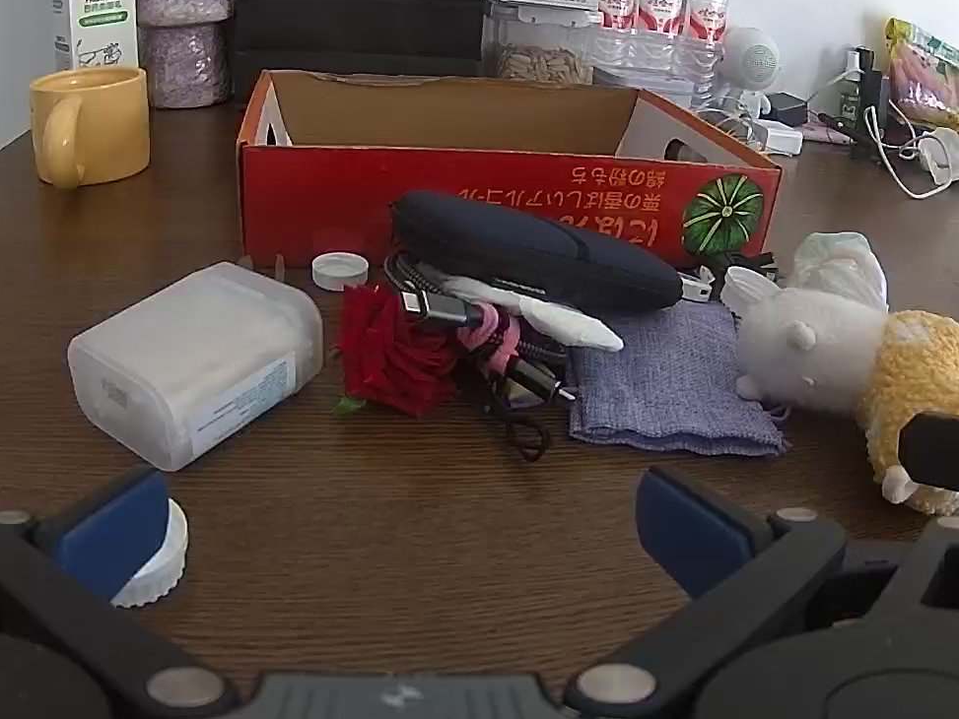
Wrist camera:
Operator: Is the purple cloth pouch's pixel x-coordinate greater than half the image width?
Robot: yes
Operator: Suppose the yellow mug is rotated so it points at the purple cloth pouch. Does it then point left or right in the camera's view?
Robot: right
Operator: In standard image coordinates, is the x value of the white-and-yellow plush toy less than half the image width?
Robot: no
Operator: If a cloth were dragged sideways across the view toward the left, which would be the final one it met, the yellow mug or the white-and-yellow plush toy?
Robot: the yellow mug
